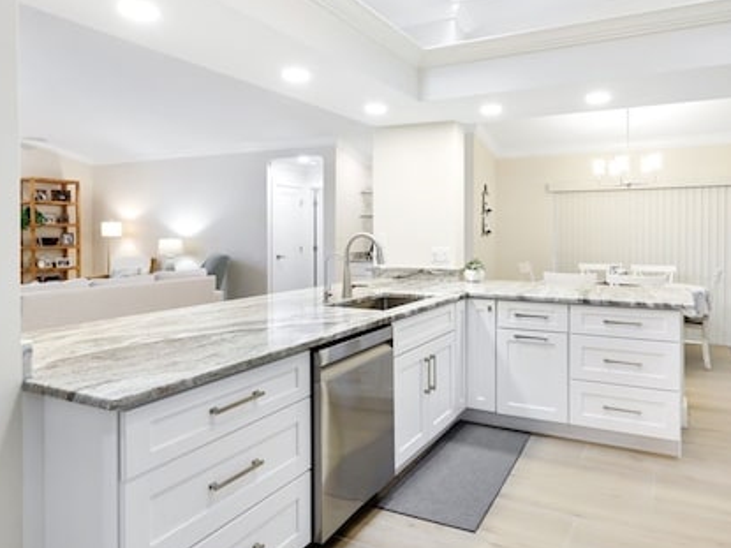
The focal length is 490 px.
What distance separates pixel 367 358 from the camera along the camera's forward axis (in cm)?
219

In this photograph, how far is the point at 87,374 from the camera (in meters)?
1.50

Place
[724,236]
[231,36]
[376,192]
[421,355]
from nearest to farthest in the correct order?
[231,36] < [421,355] < [376,192] < [724,236]

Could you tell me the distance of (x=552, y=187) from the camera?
618 cm

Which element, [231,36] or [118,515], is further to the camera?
[231,36]

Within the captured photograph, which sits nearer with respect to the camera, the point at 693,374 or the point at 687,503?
the point at 687,503

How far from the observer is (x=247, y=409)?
1646mm

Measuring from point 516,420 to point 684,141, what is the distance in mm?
4436

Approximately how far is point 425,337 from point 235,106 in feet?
14.8

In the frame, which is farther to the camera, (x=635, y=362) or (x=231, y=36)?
(x=635, y=362)

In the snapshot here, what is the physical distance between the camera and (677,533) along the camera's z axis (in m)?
2.04

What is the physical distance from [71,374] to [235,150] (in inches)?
260

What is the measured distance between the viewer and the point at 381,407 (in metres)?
2.28

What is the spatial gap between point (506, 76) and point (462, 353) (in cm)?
181

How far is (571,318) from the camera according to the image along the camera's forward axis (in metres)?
2.88

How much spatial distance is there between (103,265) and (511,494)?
344 inches

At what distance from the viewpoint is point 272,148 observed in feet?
24.1

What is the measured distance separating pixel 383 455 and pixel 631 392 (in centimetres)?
154

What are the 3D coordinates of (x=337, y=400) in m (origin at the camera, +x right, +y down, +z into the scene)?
(-0.10, 0.50, 2.00)

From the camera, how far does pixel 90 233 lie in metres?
9.29

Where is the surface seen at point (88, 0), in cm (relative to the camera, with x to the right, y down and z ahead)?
(-105, -106, 195)

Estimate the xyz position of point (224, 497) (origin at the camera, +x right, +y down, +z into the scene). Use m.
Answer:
(-0.41, 0.67, 1.59)

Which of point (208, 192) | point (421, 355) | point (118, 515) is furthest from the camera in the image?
point (208, 192)
